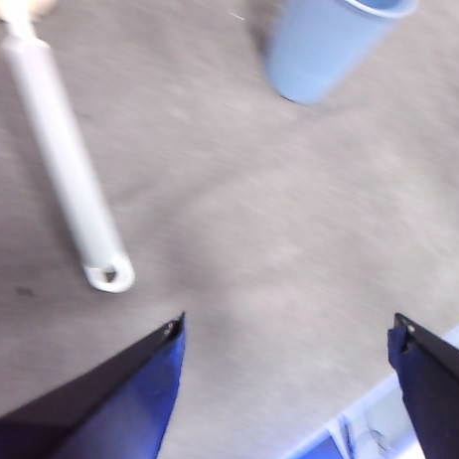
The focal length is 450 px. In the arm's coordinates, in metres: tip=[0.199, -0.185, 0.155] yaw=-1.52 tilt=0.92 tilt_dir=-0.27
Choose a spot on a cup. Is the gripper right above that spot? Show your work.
Cup: at (326, 45)
Spot straight below the gripper: (189, 403)
Gap right in the picture ≈ 0.060 m
Gap up in the picture ≈ 0.234 m
Picture right, in the arm's axes = (cos(yaw), sin(yaw)) = (cos(-1.52), sin(-1.52)) = (0.051, -0.999)
Picture up, in the arm's axes = (-sin(yaw), cos(yaw)) = (0.999, 0.051)
Move = gap right * picture right + gap up * picture up = 0.060 * (0.051, -0.999) + 0.234 * (0.999, 0.051) = (0.237, -0.048) m
New position = tip + move = (0.199, -0.185) + (0.237, -0.048) = (0.436, -0.233) m
Distance to move = sqrt(0.237^2 + (-0.048)^2) = 0.242 m
Lined up (within 0.02 m)? 0.242 >= 0.02, so no
